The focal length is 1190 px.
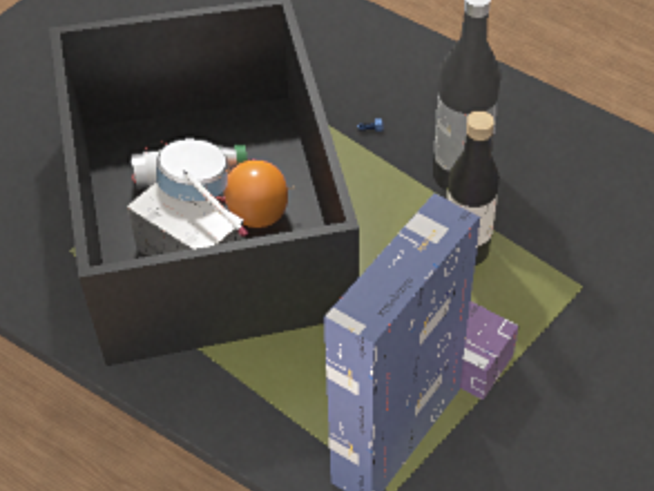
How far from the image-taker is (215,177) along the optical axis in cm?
144.1

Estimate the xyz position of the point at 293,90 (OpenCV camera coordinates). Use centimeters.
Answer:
(-4.3, -20.7, 160.8)

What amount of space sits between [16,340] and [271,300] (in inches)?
12.30

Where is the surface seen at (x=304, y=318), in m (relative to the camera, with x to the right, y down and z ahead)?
(-0.025, 0.086, 1.427)

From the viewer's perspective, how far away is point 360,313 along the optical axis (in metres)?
1.067

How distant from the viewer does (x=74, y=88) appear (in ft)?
5.242

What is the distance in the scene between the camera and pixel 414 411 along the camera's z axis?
4.125 ft

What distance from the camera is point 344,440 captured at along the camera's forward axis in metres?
1.216

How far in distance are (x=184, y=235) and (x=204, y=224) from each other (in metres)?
0.028

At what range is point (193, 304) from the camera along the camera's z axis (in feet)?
4.464

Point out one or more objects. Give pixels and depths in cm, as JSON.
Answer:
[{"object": "bottle", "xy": [476, 179], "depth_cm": 137.7}, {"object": "box", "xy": [398, 347], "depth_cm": 110.8}, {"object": "can", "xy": [197, 166], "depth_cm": 145.0}]

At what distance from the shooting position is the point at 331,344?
3.587 ft

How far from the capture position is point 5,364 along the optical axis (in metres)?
2.188

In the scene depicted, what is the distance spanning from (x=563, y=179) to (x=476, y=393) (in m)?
0.372

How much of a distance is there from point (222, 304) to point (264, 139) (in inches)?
13.37
